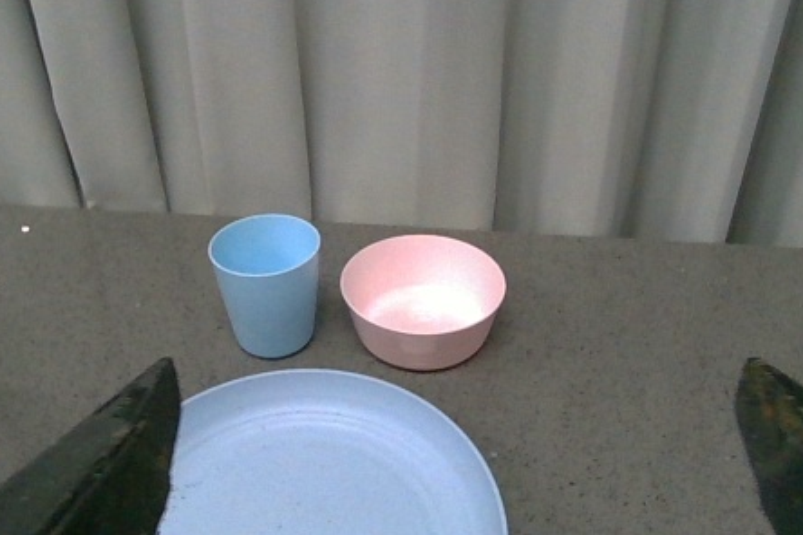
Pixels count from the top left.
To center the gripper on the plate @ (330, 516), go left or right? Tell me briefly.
Left.
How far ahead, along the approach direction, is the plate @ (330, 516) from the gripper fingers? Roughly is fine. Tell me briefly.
18 centimetres from the fingertips.
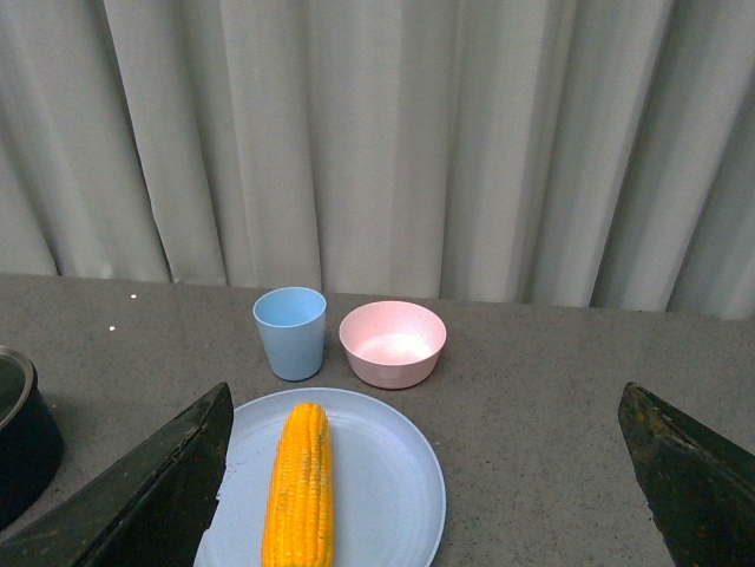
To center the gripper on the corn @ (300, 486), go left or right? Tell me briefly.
Left.
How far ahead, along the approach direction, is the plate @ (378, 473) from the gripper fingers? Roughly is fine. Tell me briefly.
19 centimetres from the fingertips.
